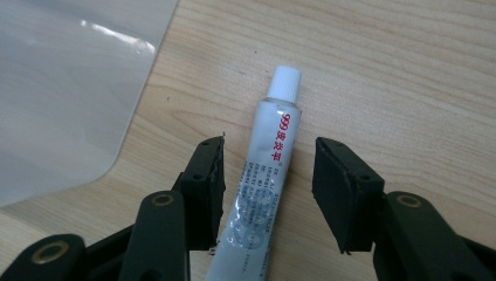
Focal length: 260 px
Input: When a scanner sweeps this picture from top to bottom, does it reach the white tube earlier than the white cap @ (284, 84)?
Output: no
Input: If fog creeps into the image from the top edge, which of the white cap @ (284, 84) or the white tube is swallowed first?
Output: the white cap
